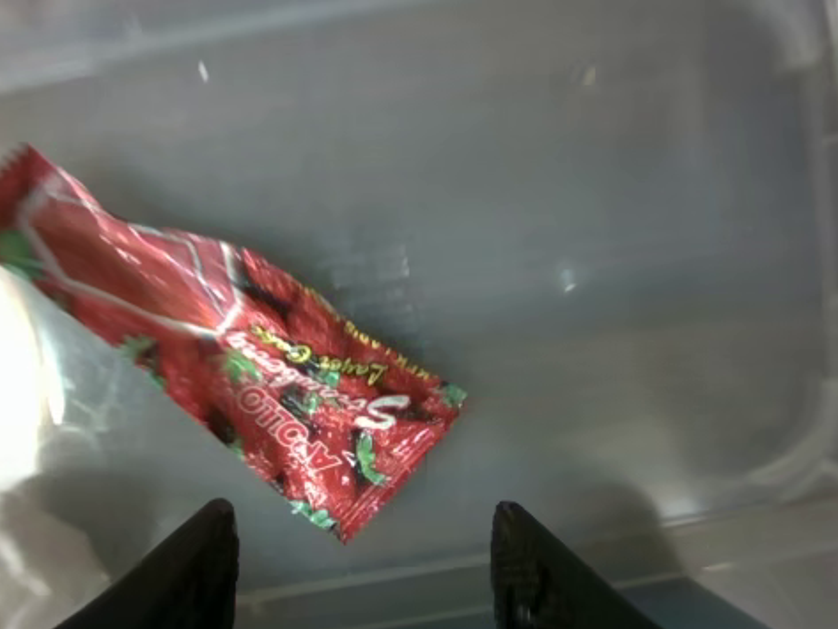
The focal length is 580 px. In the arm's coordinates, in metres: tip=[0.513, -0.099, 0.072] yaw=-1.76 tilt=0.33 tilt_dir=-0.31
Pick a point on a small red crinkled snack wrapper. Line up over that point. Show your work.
Small red crinkled snack wrapper: at (326, 410)
Where the gripper would land: (354, 429)
Offset right in the image ≈ -0.007 m
Offset up in the image ≈ 0.006 m
Image right, in the arm's axes = (cos(yaw), sin(yaw)) = (cos(-1.76), sin(-1.76)) = (-0.188, -0.982)
Image up, in the arm's axes = (-sin(yaw), cos(yaw)) = (0.982, -0.188)
Move = offset right · image right + offset up · image up = -0.007 · (-0.188, -0.982) + 0.006 · (0.982, -0.188) = (0.007, 0.006) m
New position = tip + move = (0.513, -0.099) + (0.007, 0.006) = (0.520, -0.093) m
Distance to move = √(0.007² + 0.006²) = 0.009 m
Already lined up (within 0.02 m)? 0.009 < 0.02, so yes
